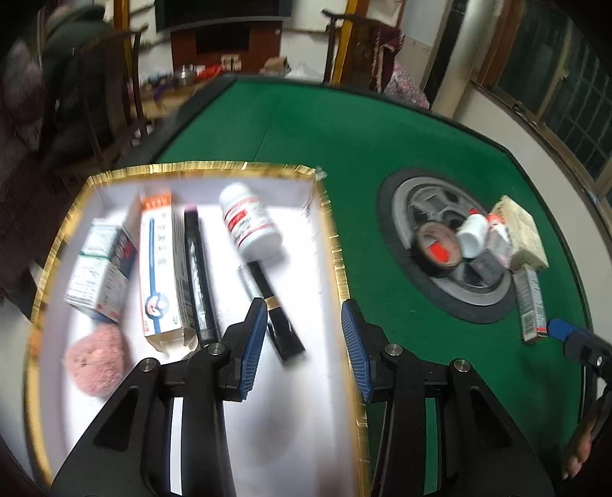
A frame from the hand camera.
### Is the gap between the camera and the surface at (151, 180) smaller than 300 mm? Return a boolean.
true

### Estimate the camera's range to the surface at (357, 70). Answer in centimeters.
approx. 92.8 cm

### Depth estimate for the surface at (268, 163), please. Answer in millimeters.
approx. 275 mm

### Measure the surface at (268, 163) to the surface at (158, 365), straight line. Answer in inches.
approx. 10.1 in

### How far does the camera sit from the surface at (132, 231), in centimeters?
approx. 16.6 cm

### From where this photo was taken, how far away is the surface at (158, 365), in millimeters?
approx. 65 mm

